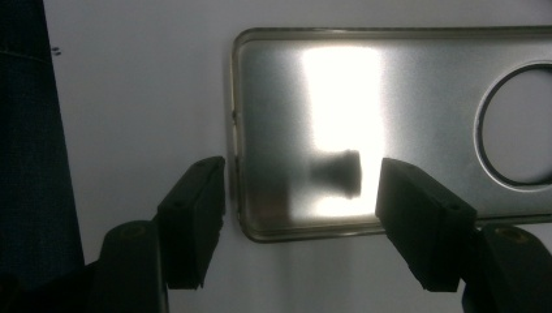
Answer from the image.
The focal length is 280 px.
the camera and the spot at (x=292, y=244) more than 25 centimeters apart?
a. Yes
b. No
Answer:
b.
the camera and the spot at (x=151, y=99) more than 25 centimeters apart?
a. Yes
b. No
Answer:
b.
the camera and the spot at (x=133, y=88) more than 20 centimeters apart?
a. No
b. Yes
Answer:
a.
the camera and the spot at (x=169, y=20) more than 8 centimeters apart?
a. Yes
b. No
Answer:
a.
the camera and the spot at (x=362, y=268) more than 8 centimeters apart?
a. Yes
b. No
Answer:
a.
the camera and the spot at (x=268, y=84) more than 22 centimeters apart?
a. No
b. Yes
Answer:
a.
